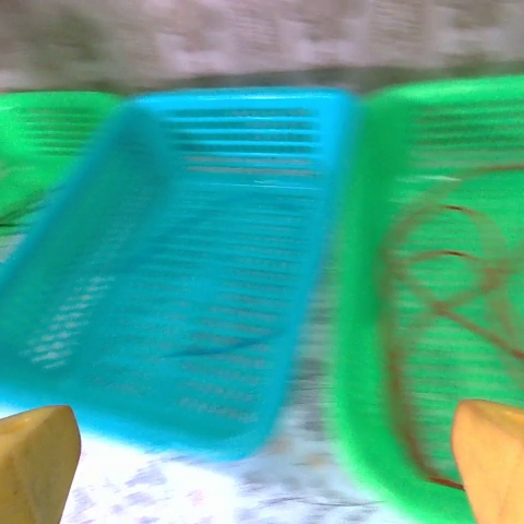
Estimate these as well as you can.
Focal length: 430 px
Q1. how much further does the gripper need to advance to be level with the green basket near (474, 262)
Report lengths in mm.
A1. 278 mm or so.

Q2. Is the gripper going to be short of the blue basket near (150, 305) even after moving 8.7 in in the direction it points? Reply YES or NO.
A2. YES.

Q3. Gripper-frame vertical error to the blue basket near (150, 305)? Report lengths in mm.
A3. The gripper's vertical error to the blue basket near (150, 305), expressed in its own frame, is 147 mm down.

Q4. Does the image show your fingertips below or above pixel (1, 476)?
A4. The fingertips appear above pixel (1, 476) in the image.

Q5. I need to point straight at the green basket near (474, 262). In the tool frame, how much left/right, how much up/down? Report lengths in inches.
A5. You'd move 7.7 in to the right and 3.6 in down.

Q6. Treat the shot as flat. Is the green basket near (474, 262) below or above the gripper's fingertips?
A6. The green basket near (474, 262) appears above the gripper's fingertips in the shot.

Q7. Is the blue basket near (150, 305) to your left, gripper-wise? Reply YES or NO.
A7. YES.

